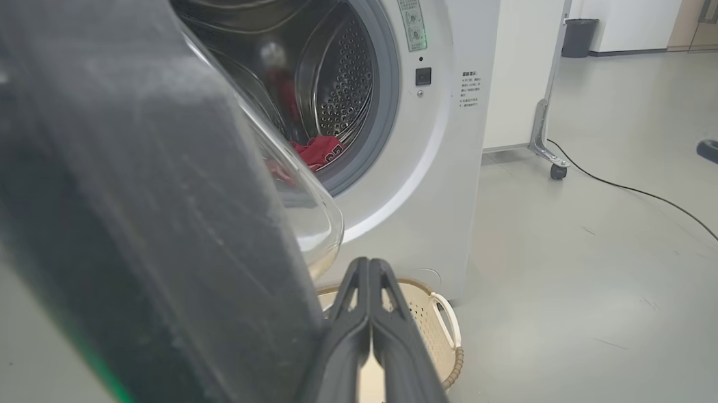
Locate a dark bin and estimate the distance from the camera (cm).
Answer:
[580, 38], 280.0 cm

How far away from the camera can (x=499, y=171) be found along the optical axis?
45.99 inches

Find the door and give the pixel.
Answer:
(98,209)

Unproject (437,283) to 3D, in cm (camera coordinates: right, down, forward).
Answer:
(14.3, 15.3, 61.3)

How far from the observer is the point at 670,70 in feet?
7.63

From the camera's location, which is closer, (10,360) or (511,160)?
(10,360)

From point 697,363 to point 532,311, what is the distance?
264 mm

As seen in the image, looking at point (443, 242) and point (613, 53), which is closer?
point (443, 242)

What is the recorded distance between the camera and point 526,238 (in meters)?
0.85

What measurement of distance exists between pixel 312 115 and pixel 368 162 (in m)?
0.31

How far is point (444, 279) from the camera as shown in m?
0.61

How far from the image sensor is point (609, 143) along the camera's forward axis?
131.0cm

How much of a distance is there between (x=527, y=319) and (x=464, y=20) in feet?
1.77

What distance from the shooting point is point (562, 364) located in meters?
0.55

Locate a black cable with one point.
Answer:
(678, 207)

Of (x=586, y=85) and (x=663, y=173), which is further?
(x=586, y=85)

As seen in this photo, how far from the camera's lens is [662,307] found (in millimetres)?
634

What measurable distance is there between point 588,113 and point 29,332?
2.17m

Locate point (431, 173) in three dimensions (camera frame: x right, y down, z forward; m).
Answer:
(0.103, -0.039, 0.484)

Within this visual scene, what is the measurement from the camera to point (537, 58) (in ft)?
3.44
